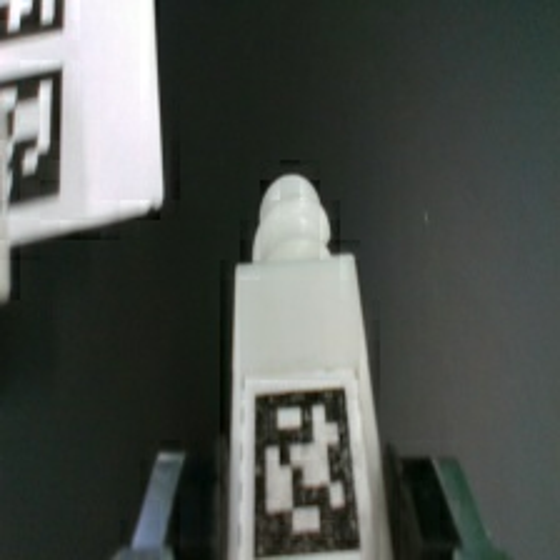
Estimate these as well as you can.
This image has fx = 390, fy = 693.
How far is point 356,231 from me, looking through this camera? Tell me briefly.
The range from the camera to point 356,231 is 19.2 centimeters.
How far apart are point 483,486 and point 356,231 in real space, point to point? Tell me briefly.
distance from point 483,486 to point 356,231 is roughly 8.2 centimeters
camera to point 486,121 longer than camera to point 441,331? (Y/N)
Y
Looking at this photo, is point 486,131 or point 528,356 farther from where the picture was taken? Use a full sentence.
Measured from the camera, the farther of point 486,131 and point 528,356 is point 486,131.
